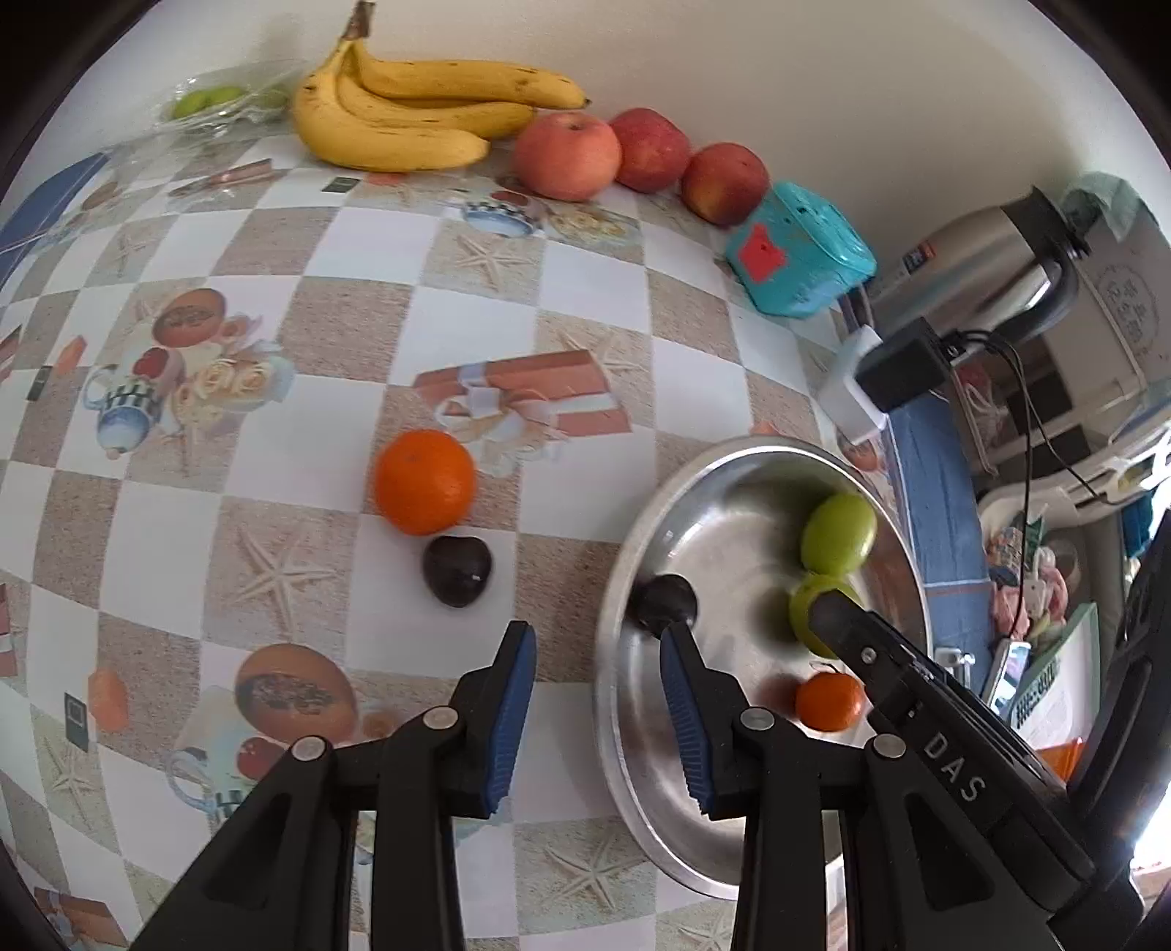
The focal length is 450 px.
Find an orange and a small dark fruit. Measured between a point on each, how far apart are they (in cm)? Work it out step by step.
Orange: pixel (424, 477), depth ≈ 14.5 cm
Small dark fruit: pixel (457, 562), depth ≈ 15.5 cm
Gap in the image plane ≈ 3.1 cm
Depth gap = 15.5 - 14.5 = 1.0 cm
Total distance = sqrt(gap in the image plane^2 + depth gap^2) = sqrt(3.1^2 + 1.0^2) = 3.3 cm
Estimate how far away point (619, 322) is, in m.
0.23
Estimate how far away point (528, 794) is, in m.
0.15
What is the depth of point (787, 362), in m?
0.29
